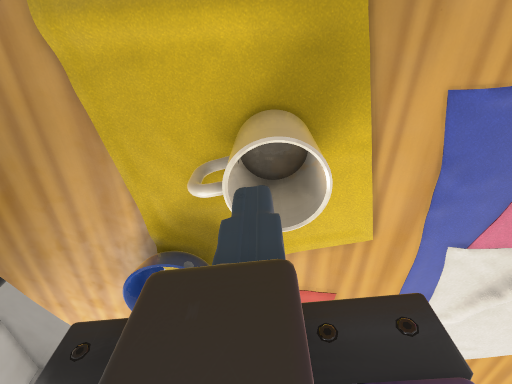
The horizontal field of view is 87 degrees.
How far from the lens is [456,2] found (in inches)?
8.40

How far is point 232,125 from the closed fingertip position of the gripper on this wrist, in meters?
0.128

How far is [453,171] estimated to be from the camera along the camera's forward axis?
28.5 centimetres

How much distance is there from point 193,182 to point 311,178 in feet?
0.334

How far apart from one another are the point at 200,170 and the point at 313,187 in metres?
0.101

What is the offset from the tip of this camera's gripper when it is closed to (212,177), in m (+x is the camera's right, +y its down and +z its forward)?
(-0.046, -0.024, 0.131)

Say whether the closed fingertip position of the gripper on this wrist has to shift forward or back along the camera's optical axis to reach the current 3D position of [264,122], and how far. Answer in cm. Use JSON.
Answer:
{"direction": "forward", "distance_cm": 5.4}

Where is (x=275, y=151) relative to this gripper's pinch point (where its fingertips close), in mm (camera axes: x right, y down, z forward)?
(20, -48, 109)

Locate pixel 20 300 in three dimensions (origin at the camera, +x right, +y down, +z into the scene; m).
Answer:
(-1.315, 0.606, 1.511)

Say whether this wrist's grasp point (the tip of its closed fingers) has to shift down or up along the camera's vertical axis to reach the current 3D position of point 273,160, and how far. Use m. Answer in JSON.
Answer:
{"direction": "up", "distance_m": 0.040}

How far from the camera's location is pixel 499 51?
230 mm

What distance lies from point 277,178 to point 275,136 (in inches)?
4.22

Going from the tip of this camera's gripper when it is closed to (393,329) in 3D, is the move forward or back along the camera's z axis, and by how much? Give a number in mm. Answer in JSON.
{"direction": "back", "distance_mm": 97}

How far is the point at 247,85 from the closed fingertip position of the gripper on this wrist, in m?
0.134

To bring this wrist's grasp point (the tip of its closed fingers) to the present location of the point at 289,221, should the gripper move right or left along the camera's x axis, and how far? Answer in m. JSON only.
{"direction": "right", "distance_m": 0.028}

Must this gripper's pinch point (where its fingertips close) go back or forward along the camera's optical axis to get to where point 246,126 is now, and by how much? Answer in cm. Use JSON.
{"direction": "forward", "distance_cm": 7.3}

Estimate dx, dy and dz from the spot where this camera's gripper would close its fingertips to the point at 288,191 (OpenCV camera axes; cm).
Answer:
(3.1, -0.9, 9.9)

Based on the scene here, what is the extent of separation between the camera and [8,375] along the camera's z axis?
1646 millimetres

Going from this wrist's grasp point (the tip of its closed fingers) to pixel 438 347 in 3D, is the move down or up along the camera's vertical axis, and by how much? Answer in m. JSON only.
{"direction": "down", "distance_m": 0.024}

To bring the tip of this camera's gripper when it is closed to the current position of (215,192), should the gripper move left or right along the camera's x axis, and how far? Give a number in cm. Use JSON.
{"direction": "left", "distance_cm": 3.1}
